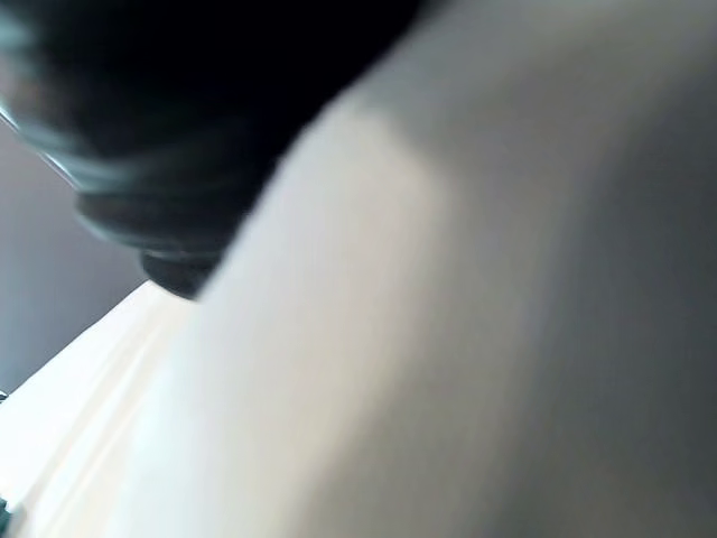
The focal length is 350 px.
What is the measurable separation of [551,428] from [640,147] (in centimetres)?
6.1

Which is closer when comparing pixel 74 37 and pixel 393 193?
pixel 74 37

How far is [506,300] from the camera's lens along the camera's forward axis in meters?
0.081

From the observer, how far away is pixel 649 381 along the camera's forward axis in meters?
0.062

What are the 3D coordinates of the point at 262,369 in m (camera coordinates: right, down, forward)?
(-0.025, 0.026, 0.110)

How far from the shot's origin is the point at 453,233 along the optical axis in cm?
8.7

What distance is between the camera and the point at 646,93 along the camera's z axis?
7.6 centimetres

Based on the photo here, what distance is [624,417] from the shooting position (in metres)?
0.070

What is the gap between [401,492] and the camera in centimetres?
8.9

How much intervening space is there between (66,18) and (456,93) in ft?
0.271

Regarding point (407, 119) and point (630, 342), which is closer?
point (630, 342)

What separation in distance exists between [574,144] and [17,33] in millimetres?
111

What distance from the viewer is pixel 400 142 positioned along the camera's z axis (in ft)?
0.298

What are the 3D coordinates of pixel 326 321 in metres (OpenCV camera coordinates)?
(-0.004, 0.010, 0.101)

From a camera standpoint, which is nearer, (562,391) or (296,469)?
(562,391)

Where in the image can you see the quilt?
[449, 336]

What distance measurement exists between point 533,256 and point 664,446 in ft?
0.142

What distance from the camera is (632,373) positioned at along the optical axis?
0.070 metres
